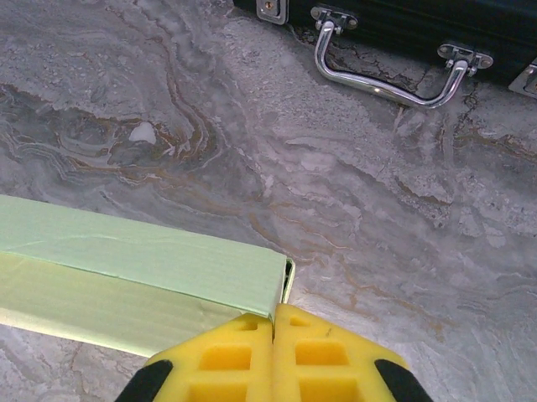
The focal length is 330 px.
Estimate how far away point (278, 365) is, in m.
0.062
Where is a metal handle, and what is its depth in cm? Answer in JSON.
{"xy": [358, 81], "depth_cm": 24.2}
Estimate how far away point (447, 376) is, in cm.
18.7
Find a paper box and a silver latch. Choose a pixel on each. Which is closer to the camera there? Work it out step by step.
Paper box: at (132, 286), depth ~ 9.2 cm
Silver latch: at (523, 84), depth ~ 22.1 cm
Comparison: 9.2 < 22.1
Closer to the camera: paper box
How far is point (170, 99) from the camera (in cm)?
25.8
